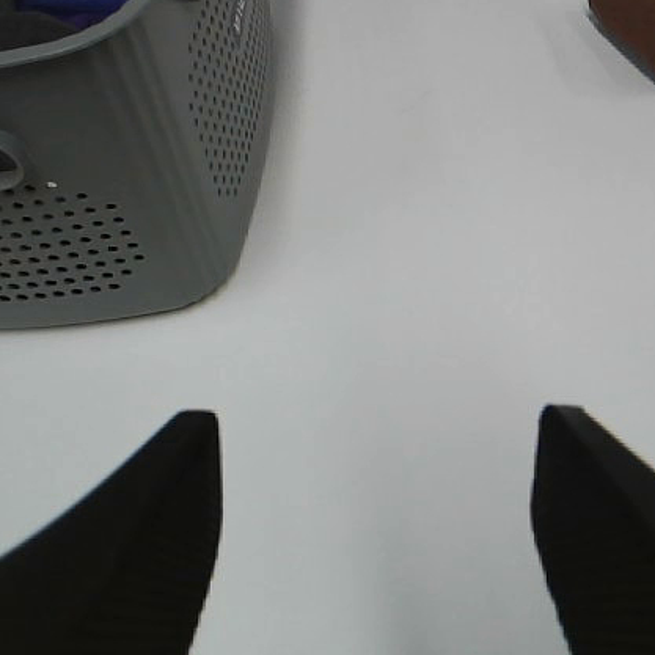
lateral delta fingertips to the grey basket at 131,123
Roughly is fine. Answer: 11 centimetres to the left
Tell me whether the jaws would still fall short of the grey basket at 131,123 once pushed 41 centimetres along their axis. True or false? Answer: false
